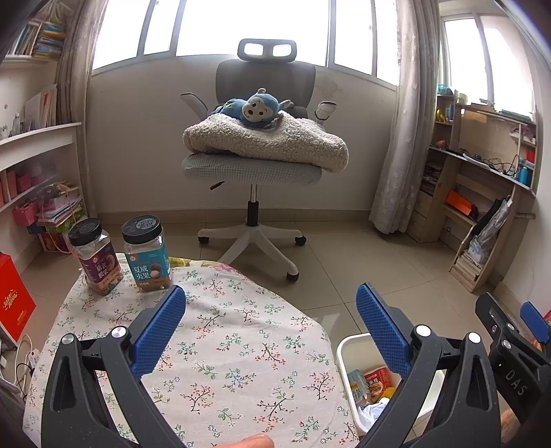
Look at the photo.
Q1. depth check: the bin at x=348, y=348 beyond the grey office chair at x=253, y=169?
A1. nope

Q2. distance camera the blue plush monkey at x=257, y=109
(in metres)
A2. approx. 0.610 metres

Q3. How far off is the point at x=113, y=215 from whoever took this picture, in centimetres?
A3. approx. 116.3 centimetres

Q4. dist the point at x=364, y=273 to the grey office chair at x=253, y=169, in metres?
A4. approx. 0.761 metres

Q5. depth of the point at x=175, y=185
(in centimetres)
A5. approx. 120.4 centimetres

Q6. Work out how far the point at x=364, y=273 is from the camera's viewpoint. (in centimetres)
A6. approx. 99.5 centimetres

